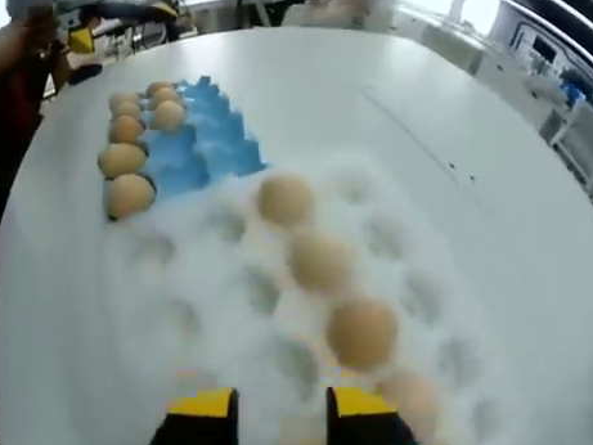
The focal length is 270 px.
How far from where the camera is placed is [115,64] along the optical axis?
19.68 inches

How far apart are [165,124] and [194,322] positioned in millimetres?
191

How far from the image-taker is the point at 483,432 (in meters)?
0.12

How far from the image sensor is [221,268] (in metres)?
0.16

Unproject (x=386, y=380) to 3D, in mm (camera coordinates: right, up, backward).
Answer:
(49, -81, -119)

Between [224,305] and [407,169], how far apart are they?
239mm

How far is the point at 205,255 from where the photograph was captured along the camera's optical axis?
0.16 meters

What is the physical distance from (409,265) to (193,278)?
0.479 feet

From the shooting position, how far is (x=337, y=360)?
13.1 cm

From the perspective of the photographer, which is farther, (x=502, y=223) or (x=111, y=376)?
(x=502, y=223)

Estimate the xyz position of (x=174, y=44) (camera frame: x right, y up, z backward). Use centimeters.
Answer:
(-31.3, 49.7, -55.9)

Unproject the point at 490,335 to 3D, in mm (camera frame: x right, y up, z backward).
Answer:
(169, -88, -172)

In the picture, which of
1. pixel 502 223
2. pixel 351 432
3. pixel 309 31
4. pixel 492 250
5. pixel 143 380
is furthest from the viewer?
pixel 309 31

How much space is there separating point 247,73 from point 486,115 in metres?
0.51

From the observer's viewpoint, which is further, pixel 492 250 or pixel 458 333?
pixel 492 250

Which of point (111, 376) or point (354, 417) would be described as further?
point (111, 376)

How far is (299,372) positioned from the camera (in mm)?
127

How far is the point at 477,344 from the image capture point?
0.539 ft

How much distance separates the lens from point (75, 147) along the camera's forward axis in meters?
0.27

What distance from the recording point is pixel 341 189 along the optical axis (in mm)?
212

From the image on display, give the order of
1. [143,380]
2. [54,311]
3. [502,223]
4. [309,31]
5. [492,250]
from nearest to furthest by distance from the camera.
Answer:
[143,380]
[54,311]
[492,250]
[502,223]
[309,31]

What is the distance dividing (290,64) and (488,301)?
47.2cm

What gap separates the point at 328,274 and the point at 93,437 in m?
0.20
